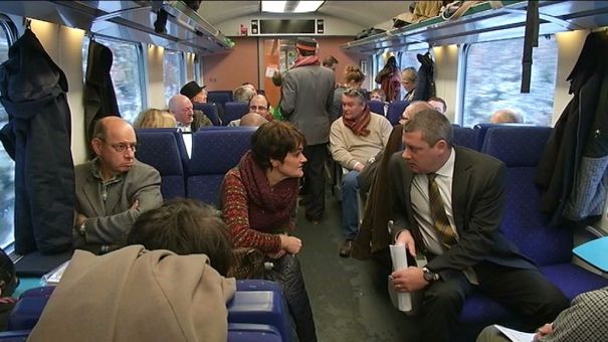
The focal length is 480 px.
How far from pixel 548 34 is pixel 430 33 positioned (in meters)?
1.22

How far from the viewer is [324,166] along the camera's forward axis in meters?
4.77

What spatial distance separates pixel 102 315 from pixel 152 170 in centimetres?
178

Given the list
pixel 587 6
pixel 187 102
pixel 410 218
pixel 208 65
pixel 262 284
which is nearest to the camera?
pixel 262 284

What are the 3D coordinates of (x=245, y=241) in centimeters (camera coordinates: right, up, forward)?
(-25, -30, 205)

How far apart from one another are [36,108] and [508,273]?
2372 mm

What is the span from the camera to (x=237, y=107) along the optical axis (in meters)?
6.32

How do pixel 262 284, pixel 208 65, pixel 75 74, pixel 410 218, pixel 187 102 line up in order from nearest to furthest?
pixel 262 284 → pixel 410 218 → pixel 75 74 → pixel 187 102 → pixel 208 65

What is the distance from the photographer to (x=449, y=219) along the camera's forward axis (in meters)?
2.40

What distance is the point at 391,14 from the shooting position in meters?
1.69

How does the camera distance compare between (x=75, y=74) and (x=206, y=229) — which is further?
(x=75, y=74)

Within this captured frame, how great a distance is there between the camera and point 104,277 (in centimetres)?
90

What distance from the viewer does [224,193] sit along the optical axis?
216cm

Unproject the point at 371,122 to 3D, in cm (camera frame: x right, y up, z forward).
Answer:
(60, 43, 431)

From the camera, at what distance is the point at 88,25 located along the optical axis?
2.83 metres

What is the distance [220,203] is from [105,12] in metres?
1.12

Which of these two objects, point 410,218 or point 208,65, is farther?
point 208,65

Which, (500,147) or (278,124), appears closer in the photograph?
(278,124)

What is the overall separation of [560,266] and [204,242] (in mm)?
2263

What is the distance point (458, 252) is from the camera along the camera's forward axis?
2.29 metres

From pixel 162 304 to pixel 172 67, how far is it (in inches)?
284

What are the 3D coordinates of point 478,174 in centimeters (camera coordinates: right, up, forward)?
(83, -2, 231)

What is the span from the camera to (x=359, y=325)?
9.39 feet
